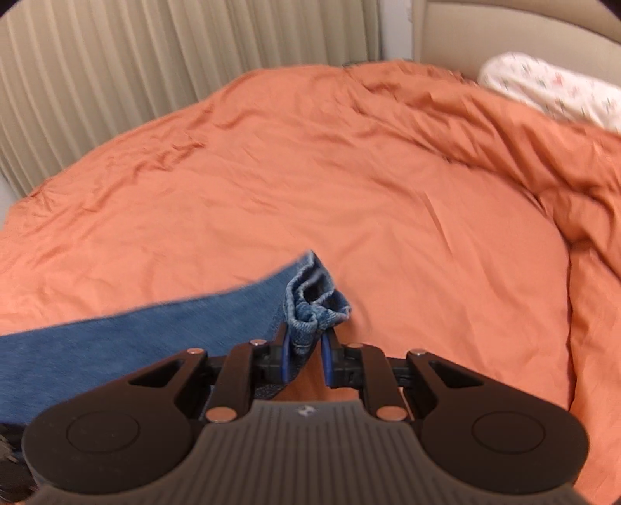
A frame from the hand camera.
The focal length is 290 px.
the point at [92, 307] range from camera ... 341 mm.
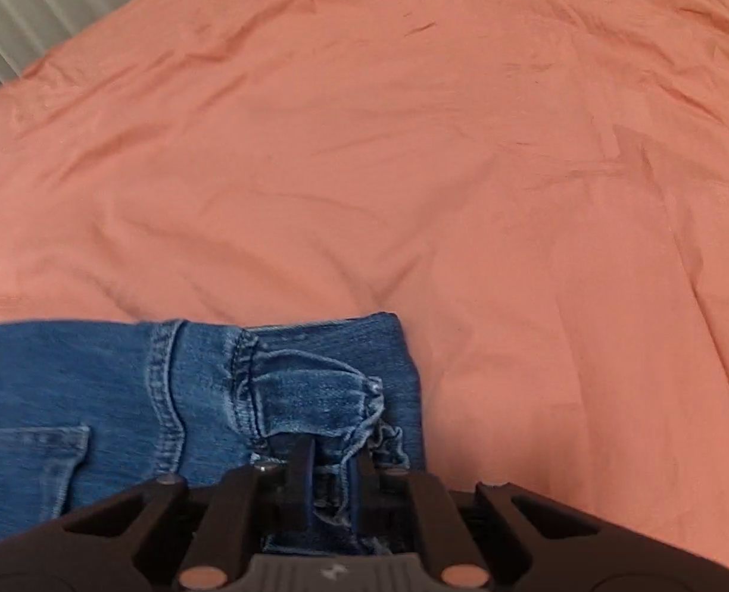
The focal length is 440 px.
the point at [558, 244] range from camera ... 212 mm.
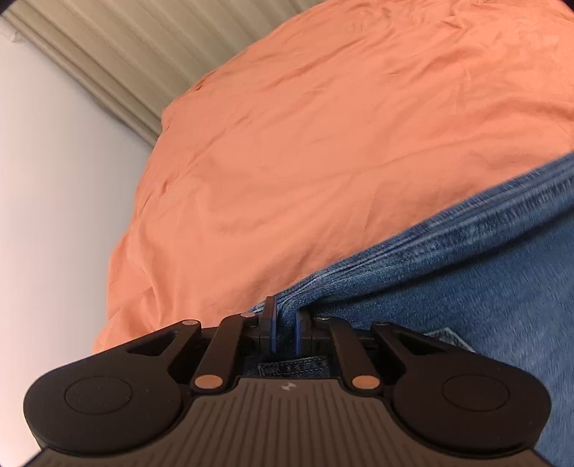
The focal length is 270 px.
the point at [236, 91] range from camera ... 468 mm.
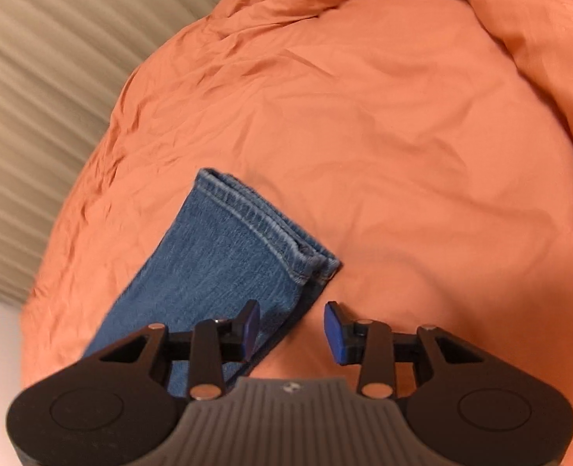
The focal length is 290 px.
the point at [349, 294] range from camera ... 164 mm.
